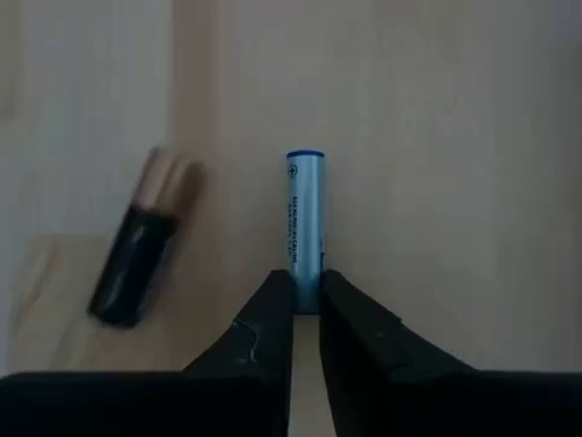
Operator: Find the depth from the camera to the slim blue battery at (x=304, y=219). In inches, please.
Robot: 3.9 in.
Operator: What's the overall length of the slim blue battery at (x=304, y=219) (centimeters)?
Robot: 4.1 cm.
